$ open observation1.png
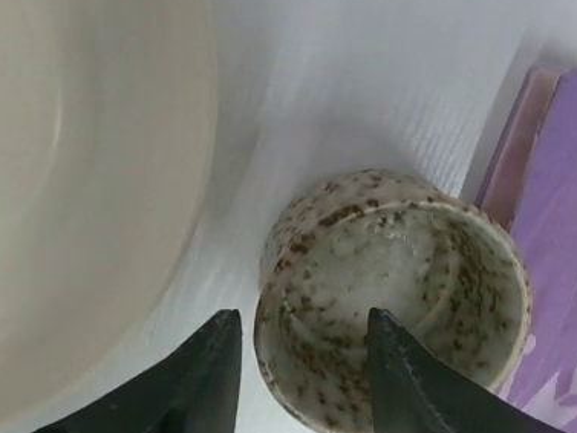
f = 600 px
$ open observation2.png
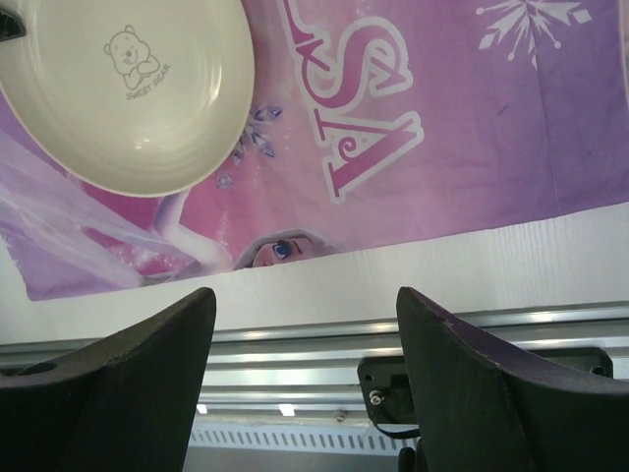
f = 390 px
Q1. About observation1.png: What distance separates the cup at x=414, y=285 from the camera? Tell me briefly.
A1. 0.184 m, roughly.

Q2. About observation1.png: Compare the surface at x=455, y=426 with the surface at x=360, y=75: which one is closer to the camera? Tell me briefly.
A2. Looks like the surface at x=455, y=426.

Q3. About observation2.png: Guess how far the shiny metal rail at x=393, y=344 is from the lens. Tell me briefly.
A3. Close to 0.345 m.

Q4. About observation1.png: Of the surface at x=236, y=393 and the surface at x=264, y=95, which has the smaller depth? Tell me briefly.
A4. Should be the surface at x=236, y=393.

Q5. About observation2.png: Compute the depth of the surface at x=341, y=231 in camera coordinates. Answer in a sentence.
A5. That's 0.314 m.

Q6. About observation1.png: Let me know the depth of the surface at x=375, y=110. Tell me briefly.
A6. 0.166 m or so.

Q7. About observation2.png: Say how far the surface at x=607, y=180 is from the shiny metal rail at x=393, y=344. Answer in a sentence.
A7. I'd say 0.204 m.

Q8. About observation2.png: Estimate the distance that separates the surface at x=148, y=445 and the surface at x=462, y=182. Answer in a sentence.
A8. It's about 0.253 m.

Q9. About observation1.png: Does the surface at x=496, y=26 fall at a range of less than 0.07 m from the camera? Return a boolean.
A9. False

